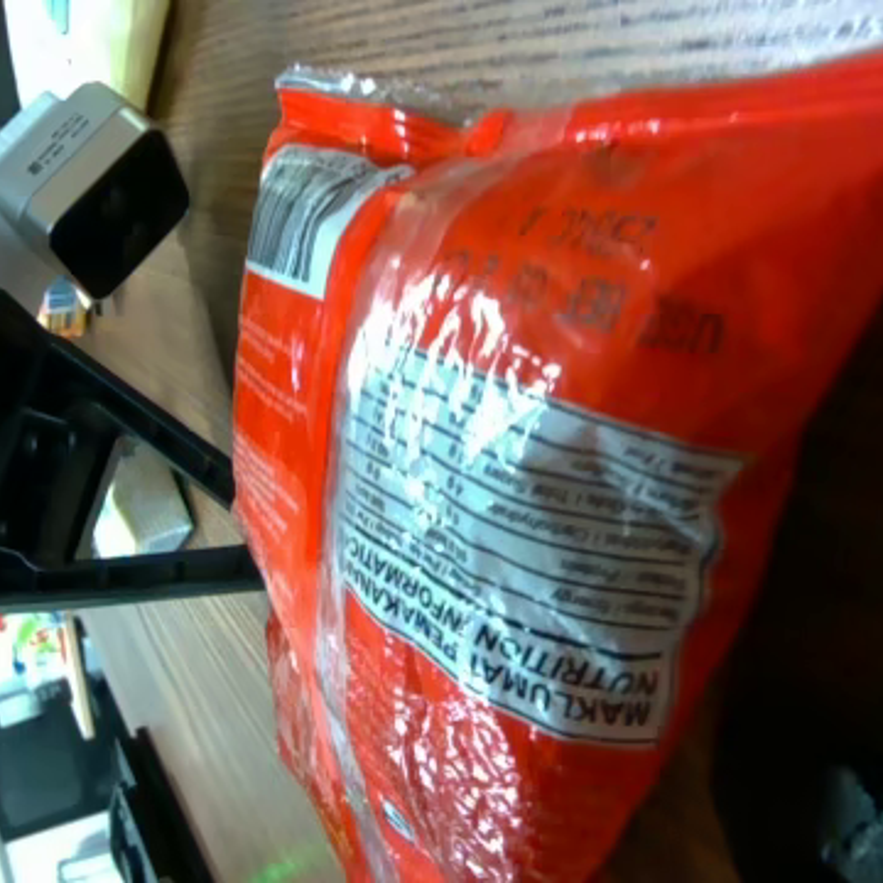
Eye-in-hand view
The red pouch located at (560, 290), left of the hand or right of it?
Right
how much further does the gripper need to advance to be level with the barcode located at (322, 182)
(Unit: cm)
3.5 centimetres
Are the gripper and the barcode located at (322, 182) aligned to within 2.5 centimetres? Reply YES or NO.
NO
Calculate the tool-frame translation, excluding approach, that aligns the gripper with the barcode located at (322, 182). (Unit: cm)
0.2 centimetres left, 5.9 centimetres up
